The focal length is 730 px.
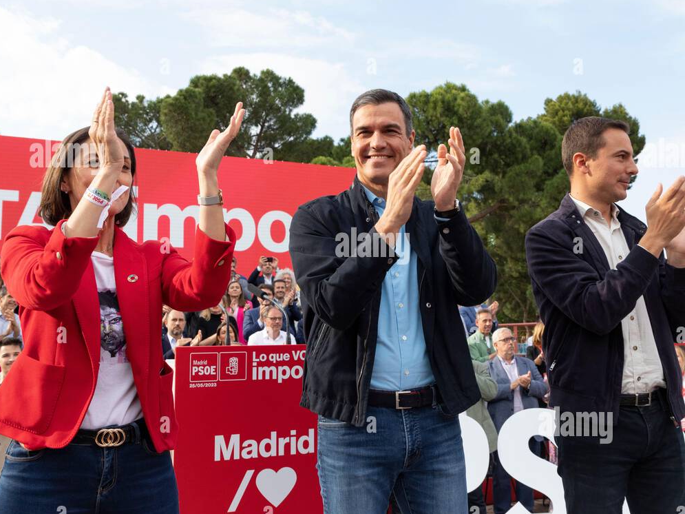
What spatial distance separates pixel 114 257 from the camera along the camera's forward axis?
2.21m

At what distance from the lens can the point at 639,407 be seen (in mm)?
2398

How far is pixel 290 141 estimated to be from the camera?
28550mm

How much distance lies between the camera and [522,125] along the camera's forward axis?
24.6m

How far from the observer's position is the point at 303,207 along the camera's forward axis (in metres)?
2.45

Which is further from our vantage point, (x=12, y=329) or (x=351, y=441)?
(x=12, y=329)

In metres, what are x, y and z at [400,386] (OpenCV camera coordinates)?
(0.18, 0.40, 2.21)

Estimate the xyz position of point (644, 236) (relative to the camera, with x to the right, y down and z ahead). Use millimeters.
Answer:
(1021, -69, 2418)

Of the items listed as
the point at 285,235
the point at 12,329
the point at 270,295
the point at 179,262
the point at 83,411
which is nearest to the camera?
the point at 83,411

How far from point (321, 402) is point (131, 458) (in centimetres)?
57

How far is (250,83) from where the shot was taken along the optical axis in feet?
91.4

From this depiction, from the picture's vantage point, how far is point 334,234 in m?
2.40

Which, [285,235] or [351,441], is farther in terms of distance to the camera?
[285,235]

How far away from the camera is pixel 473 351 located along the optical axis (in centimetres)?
834

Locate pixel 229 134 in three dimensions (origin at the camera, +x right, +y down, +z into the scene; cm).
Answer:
(-34, -37, 224)

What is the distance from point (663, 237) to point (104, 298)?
1.80m

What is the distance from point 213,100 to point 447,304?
978 inches

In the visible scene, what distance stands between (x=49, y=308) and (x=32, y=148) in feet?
33.1

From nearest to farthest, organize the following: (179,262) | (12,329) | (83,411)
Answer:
1. (83,411)
2. (179,262)
3. (12,329)

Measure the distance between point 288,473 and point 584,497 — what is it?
8.18 ft

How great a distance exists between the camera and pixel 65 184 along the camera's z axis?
2182 mm

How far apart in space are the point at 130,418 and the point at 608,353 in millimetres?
1563
